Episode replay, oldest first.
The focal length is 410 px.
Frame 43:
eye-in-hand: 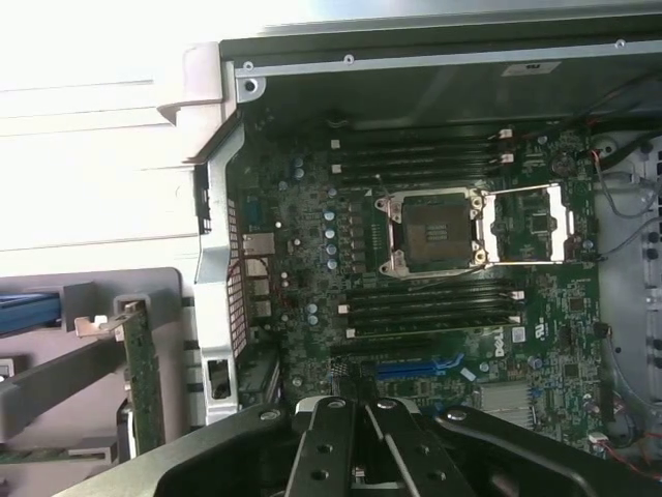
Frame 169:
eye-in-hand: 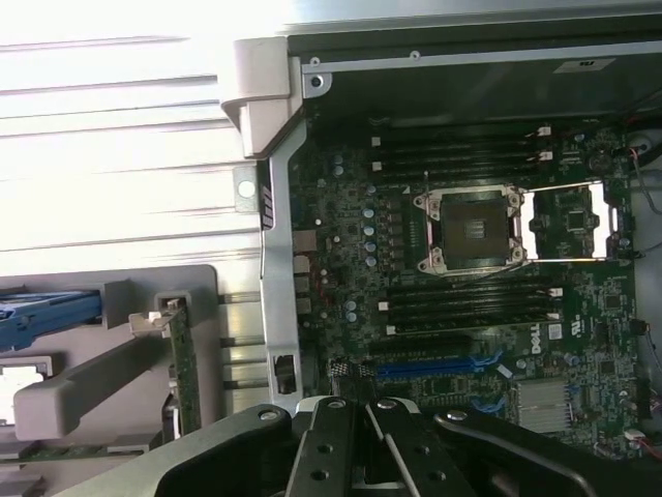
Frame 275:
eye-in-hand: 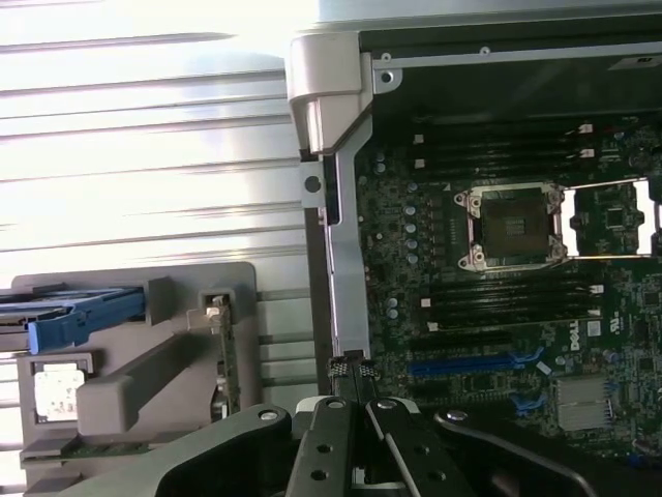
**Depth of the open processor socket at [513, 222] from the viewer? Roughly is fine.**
35 cm.

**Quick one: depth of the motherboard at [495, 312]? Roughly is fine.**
35 cm.

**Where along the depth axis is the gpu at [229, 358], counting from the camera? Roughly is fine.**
30 cm.

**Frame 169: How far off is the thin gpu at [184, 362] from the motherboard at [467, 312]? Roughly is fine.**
24 cm.

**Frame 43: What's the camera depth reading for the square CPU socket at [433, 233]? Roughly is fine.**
35 cm.

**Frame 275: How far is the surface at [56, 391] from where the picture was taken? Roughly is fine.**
35 cm.

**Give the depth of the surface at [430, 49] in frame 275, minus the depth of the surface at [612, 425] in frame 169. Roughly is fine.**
-16 cm.

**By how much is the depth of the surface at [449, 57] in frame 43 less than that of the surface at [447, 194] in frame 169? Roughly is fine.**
15 cm.

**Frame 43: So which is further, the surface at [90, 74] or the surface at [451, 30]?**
The surface at [90, 74].

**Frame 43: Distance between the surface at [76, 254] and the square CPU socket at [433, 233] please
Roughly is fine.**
32 cm.

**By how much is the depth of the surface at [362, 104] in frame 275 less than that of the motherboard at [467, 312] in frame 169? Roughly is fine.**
15 cm.

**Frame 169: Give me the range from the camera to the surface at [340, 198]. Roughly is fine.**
35 cm.

